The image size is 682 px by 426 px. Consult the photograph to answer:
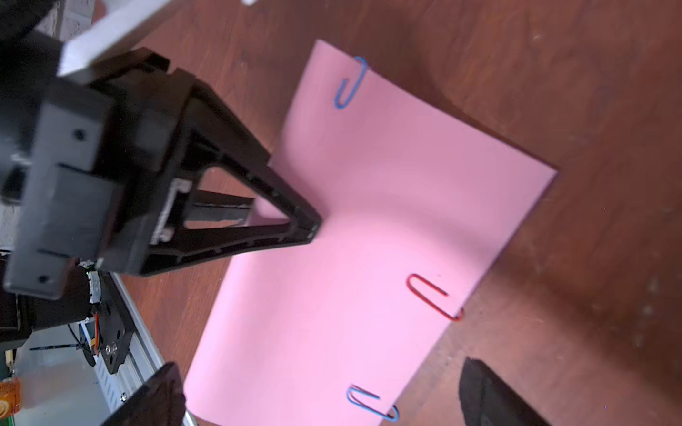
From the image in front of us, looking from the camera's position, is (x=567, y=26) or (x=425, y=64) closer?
(x=567, y=26)

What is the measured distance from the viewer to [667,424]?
4.48 inches

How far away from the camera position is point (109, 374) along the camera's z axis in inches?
14.05

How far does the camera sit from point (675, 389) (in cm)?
11.2

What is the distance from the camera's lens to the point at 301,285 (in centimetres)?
18.7

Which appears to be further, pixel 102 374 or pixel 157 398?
pixel 102 374

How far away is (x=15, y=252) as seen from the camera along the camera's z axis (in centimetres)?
10.3

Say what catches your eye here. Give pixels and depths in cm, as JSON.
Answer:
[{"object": "blue paperclip", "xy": [370, 404], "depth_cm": 17.3}, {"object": "pink sheet", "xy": [377, 213], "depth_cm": 16.5}, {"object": "red paperclip", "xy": [432, 297], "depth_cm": 15.4}]

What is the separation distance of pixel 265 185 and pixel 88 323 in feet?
1.267

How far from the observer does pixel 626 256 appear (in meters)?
0.117

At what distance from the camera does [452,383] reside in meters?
0.151

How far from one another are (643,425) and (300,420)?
0.158 meters

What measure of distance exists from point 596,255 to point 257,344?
0.176 m

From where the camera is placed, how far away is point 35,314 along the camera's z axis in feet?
1.083

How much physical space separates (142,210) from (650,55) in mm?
191

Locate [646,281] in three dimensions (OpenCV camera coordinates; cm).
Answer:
(10.3, 2.1, 11.5)

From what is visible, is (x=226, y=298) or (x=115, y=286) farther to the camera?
(x=115, y=286)

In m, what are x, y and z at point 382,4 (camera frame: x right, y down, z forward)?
(0.021, -0.102, 0.165)
